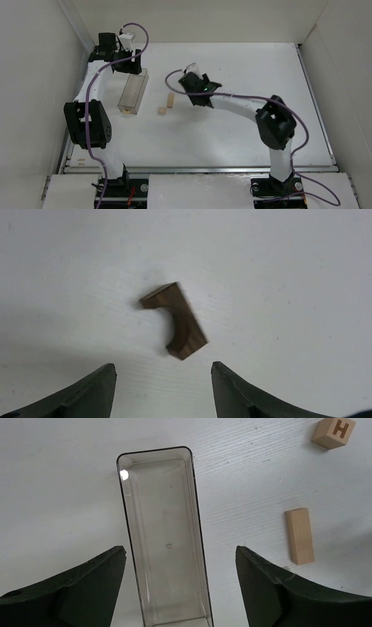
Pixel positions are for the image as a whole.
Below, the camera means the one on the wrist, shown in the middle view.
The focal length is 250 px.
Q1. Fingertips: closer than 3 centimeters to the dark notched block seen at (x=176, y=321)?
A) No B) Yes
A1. A) No

